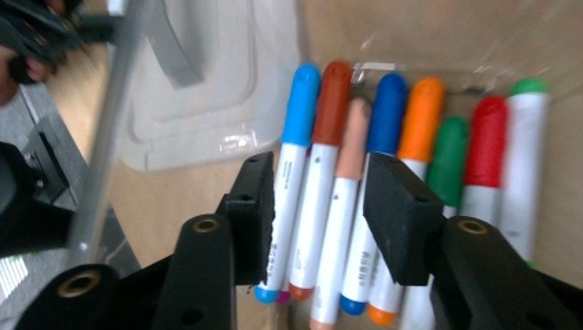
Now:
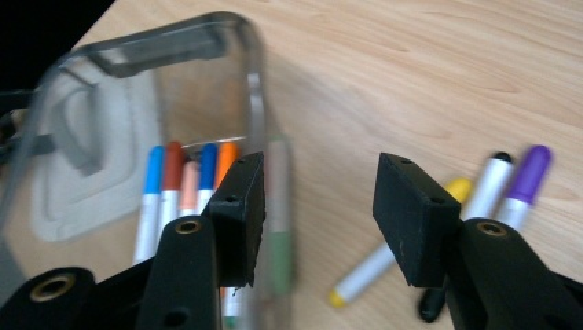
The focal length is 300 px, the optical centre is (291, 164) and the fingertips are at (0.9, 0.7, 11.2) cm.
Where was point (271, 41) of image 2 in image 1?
out of view
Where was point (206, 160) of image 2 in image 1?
[387, 103]
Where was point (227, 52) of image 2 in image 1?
out of view
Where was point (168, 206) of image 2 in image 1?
[320, 170]
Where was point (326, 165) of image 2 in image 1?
out of view
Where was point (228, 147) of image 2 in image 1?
[428, 88]
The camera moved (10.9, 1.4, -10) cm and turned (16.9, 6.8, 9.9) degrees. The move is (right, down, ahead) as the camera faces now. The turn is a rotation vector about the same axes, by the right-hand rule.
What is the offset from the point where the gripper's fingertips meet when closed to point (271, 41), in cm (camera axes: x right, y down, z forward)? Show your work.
Match in image 1: out of view, so can't triangulate
Estimated depth: about 33.1 cm
Right of the camera = (x - centre x) * depth / focal length = (271 - 291) * 33.1 / 300 = -2.2 cm
Down from the camera = (y - centre y) * depth / focal length = (41 - 164) * 33.1 / 300 = -13.6 cm
From the fingertips = (right, down, depth) - fingertips = (-2.2, -13.6, 33.1) - (0.9, 0.7, 11.2) = (-3.1, -14.3, 21.9) cm
Between the fingers? no
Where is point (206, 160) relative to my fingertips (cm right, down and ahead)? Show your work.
Match in image 1: (387, 103)
Lens distortion: small
With the camera's turn undone = (387, 103) rotated by (-16.9, -6.8, -9.9) degrees = (344, 181)
Shift in x = 344 - 206 = 138 px
Pixels from centre = 344 - 291 = 53 px
Depth = (focal length * move right - pixels from centre * move ahead) / shift = (300 * 10.9 - 53 * (-10)) / 138 = (3270 - (-530)) / 138 = 3800 / 138 = 27.5 cm
Right of the camera = (x - centre x) * depth / focal length = (206 - 291) * 27.5 / 300 = -7.8 cm
Down from the camera = (y - centre y) * depth / focal length = (160 - 164) * 27.5 / 300 = -0.4 cm
From the fingertips = (right, down, depth) - fingertips = (-7.8, -0.4, 27.5) - (0.9, 0.7, 11.2) = (-8.7, -1.1, 16.3) cm
Between the fingers? no
